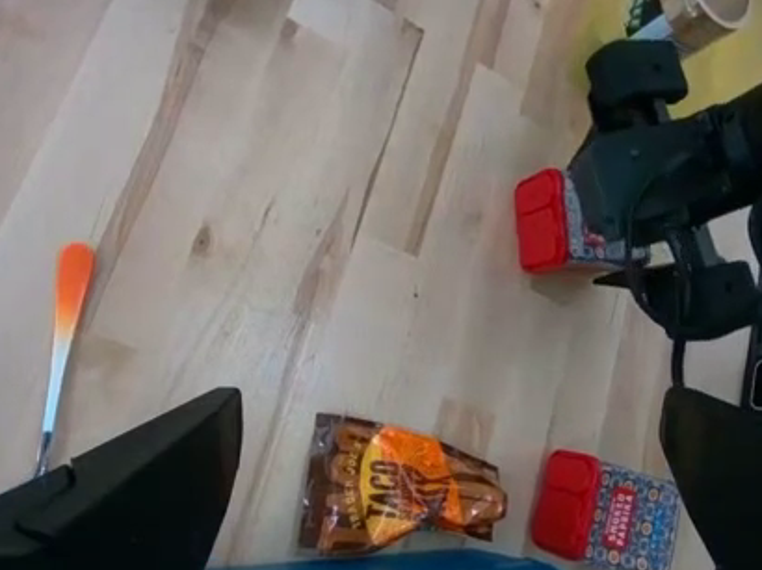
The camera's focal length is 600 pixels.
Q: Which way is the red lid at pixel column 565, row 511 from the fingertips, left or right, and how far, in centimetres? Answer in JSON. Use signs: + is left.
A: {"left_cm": -9.3}
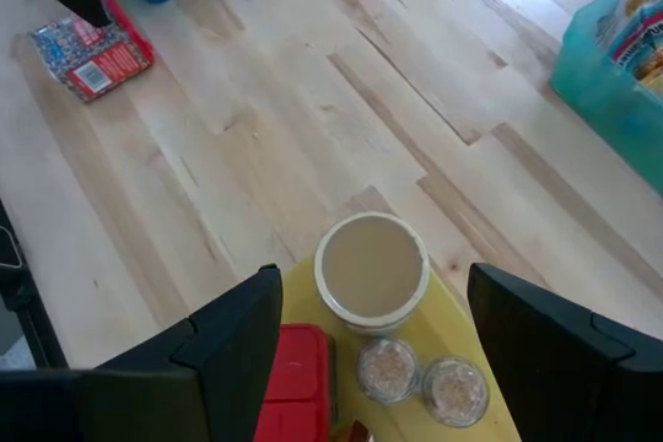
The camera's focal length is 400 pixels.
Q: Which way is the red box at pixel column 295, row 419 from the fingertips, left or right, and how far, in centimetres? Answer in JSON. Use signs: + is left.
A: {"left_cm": 3.7}
